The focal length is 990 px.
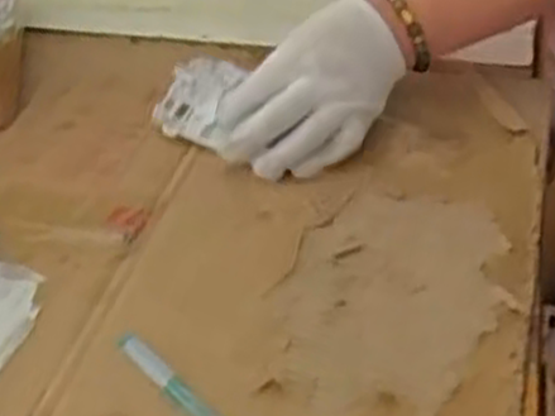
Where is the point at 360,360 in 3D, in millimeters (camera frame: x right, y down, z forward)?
(43, 78, 524)

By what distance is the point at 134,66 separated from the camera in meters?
0.749

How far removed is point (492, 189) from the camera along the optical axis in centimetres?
62.6

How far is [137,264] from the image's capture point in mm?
585

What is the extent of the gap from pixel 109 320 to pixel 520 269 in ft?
0.765

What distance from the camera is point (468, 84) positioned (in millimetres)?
702

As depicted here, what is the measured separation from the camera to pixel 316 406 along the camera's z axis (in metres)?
0.499

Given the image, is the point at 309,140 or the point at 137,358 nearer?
the point at 137,358

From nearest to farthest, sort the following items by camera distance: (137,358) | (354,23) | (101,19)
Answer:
(137,358)
(354,23)
(101,19)

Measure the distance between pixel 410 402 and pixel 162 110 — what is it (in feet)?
0.930

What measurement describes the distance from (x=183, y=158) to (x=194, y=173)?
1.6 cm

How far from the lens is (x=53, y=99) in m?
0.711

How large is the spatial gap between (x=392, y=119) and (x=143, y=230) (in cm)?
19.1

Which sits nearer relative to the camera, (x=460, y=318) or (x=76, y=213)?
(x=460, y=318)

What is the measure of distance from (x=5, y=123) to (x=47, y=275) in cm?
16.4

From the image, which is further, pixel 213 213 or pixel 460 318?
pixel 213 213

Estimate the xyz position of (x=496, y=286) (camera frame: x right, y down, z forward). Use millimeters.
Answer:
(121, 43, 565)

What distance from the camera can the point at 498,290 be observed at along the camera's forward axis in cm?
56.3

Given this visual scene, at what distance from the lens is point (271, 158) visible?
0.638 meters

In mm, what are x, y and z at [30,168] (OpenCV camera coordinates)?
(-165, -26, 654)

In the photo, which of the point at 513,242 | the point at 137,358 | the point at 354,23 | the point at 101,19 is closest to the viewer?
the point at 137,358

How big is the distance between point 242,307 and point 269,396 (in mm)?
68

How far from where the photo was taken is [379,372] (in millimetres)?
518
